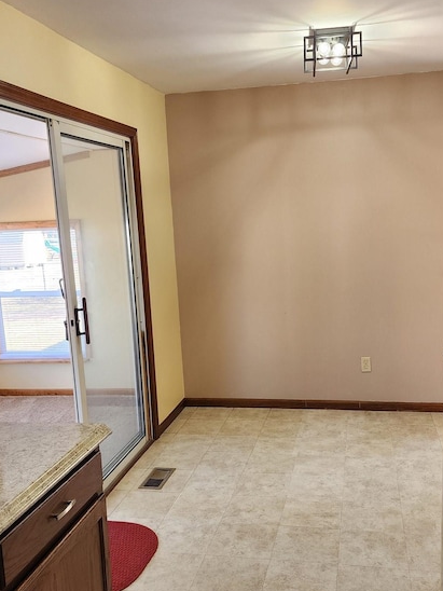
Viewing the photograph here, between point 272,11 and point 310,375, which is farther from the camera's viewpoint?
point 310,375

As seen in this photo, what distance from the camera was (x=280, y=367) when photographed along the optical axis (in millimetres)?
4537

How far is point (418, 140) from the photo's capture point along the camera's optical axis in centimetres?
408

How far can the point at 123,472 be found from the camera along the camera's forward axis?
3.56 metres

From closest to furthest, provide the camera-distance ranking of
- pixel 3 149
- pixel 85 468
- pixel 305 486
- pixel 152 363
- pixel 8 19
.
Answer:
pixel 85 468 < pixel 8 19 < pixel 305 486 < pixel 152 363 < pixel 3 149

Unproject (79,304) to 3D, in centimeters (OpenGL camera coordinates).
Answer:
(-78, -5, -318)

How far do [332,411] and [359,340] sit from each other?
2.00 feet

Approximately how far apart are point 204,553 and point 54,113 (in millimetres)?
2247

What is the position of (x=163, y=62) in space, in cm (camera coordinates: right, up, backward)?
(-34, 139, -350)

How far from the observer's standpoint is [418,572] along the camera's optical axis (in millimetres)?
2414

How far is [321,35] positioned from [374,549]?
2593 millimetres

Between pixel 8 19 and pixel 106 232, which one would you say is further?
pixel 106 232

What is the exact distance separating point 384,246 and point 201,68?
5.88 feet

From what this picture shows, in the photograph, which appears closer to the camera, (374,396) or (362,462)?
(362,462)

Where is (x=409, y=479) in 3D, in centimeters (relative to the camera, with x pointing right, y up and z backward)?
(111, -109, -329)

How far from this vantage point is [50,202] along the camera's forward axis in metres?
5.28

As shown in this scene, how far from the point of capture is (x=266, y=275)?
14.6ft

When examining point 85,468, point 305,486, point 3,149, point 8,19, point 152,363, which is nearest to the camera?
point 85,468

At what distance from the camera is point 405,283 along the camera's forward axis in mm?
4222

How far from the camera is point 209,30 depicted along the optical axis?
2.94 metres

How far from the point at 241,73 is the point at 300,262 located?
1.40 meters

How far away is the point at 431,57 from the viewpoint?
11.9 ft

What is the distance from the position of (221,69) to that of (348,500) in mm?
2751
